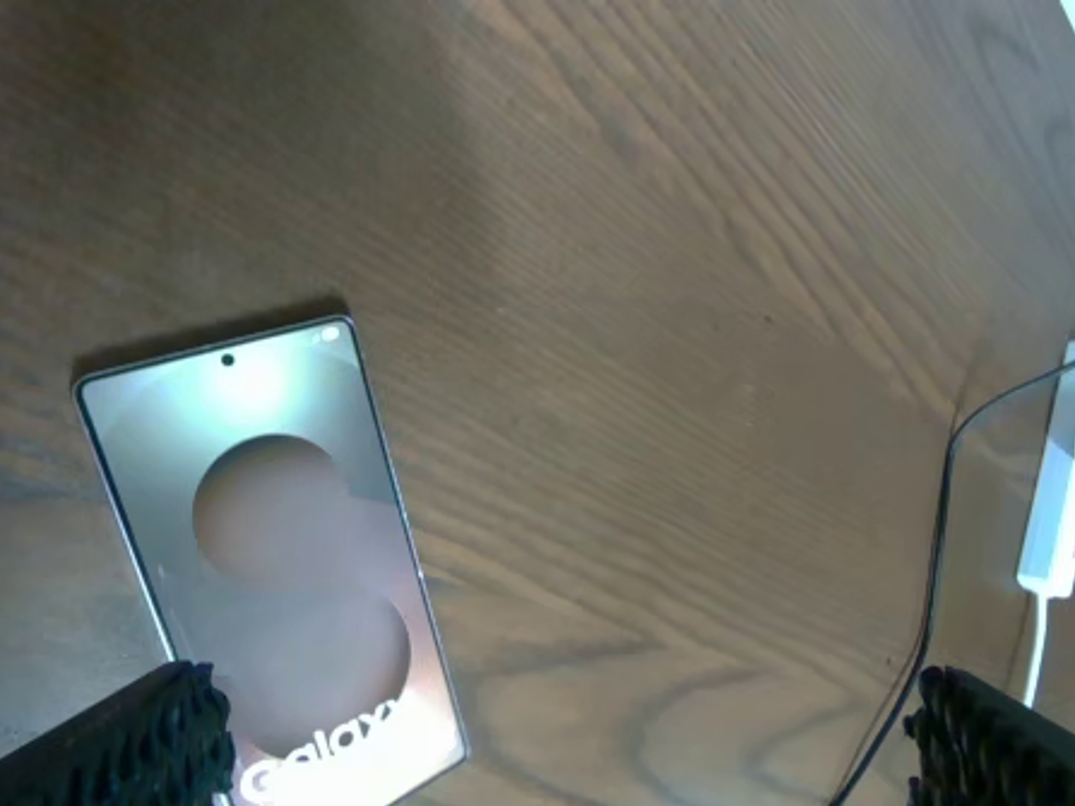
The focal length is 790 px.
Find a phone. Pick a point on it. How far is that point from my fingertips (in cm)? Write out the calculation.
Where the fingertips would meet: pixel (580, 711), depth ≈ 9.5 cm
Phone: pixel (232, 424), depth ≈ 22.4 cm
Forward = object depth - fingertip depth = 22.4 - 9.5 = 12.9 cm
Right of the fingertips ≈ -10.1 cm
Down from the fingertips ≈ -3.7 cm
Straight-line distance = sqrt(forward^2 + right^2 + down^2) = sqrt(12.9^2 + (-10.1)^2 + (-3.7)^2) = 16.8 cm
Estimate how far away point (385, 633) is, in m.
0.258
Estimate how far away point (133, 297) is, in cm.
20.9
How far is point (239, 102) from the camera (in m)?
0.222
